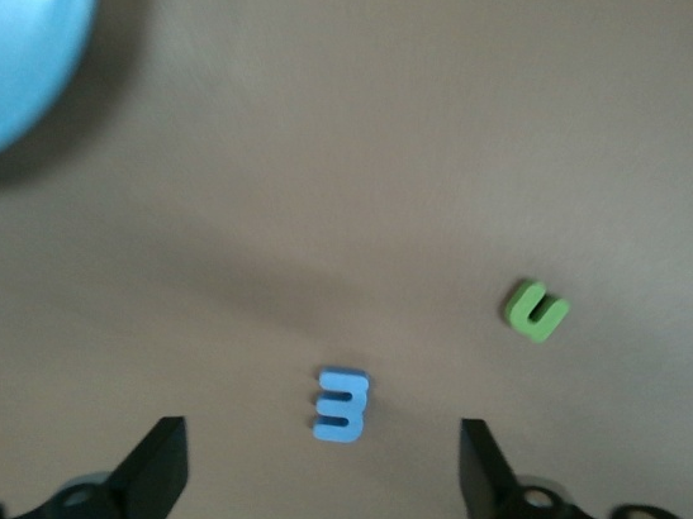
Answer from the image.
Shift needed to aim at the blue plate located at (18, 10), excluding any forward motion?
1. left: 12.9 centimetres, then up: 16.3 centimetres
2. right: 12.9 centimetres, then down: 16.3 centimetres
3. left: 12.9 centimetres, then down: 16.3 centimetres
4. right: 12.9 centimetres, then up: 16.3 centimetres
1
Along the direction of approach, how far does the blue plate lie ahead of the tips?
1. 5.2 centimetres
2. 9.3 centimetres
1
